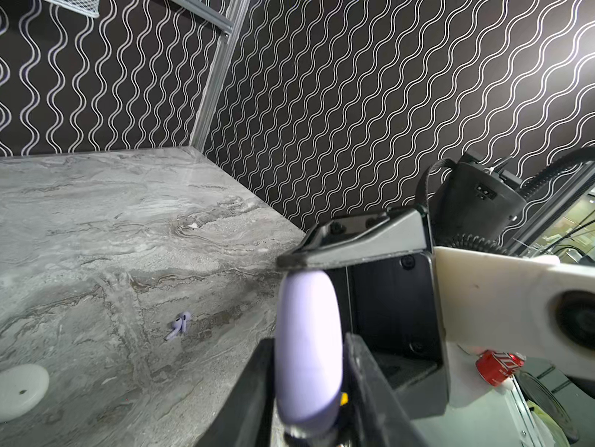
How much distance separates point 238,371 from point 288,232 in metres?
0.425

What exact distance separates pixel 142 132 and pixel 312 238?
841 millimetres

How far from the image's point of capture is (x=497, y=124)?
0.572 meters

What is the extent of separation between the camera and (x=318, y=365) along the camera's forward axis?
72 millimetres

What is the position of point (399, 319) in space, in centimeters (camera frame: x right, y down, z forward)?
(5.7, 4.9, 13.8)

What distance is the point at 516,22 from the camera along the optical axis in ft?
1.648

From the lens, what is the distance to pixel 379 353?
14.1 centimetres

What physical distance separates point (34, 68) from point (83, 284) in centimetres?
42.2

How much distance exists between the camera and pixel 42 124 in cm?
56.3

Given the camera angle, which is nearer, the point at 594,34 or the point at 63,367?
the point at 63,367

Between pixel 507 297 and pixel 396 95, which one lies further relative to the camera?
pixel 396 95

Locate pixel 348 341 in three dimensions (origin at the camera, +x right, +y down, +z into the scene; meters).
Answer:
(0.018, 0.039, 0.090)

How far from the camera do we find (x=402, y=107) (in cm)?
64.7

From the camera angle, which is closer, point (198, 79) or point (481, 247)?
point (481, 247)

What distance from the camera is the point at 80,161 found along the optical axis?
0.604 metres

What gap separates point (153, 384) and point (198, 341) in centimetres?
7.8

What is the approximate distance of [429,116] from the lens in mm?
626
